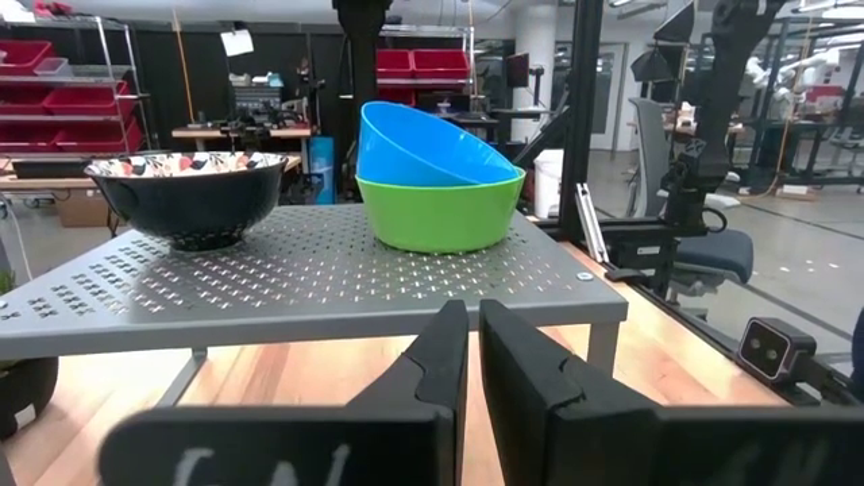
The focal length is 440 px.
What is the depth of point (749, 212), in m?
3.99
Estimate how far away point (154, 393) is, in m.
0.39
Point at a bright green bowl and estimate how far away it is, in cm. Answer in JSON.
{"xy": [439, 218], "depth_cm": 27.1}
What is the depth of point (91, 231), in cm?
343.7
